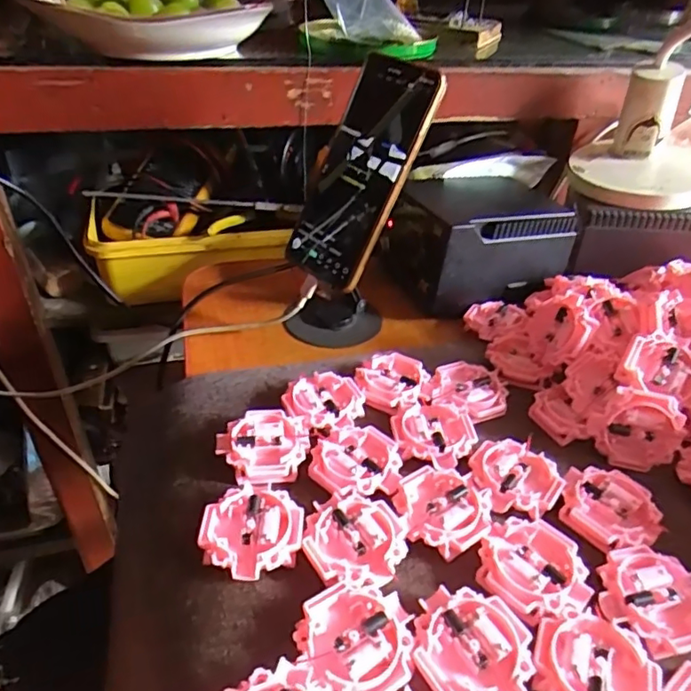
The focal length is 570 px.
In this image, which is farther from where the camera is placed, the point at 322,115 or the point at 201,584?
the point at 322,115

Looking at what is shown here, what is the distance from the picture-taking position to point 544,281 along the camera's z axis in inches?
20.11

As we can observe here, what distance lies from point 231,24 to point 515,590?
0.44m

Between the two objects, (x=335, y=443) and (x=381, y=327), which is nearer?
(x=335, y=443)

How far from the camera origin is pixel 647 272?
49.8 cm

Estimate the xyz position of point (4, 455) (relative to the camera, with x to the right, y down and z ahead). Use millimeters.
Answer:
(-531, 171, 888)

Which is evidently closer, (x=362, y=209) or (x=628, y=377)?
(x=628, y=377)

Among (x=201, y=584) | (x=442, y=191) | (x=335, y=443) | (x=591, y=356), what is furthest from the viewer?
(x=442, y=191)

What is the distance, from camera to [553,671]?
25.1cm

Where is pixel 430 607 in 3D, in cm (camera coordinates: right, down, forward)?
(4.0, 12.5, 27.1)

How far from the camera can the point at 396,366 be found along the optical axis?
0.42 meters

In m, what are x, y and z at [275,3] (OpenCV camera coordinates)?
(-0.089, -0.439, 0.731)

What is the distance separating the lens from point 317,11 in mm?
571

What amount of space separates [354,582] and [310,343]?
225 millimetres

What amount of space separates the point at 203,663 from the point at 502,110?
0.54 m

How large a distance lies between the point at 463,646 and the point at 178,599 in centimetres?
13.9

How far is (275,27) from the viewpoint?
2.495 ft

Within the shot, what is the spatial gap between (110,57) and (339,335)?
28.6cm

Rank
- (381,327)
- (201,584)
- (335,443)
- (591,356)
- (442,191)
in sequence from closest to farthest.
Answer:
(201,584), (335,443), (591,356), (381,327), (442,191)

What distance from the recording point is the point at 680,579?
291 millimetres

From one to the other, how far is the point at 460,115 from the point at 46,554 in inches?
34.75

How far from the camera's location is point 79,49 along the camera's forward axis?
0.45 m

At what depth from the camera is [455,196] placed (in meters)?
0.56
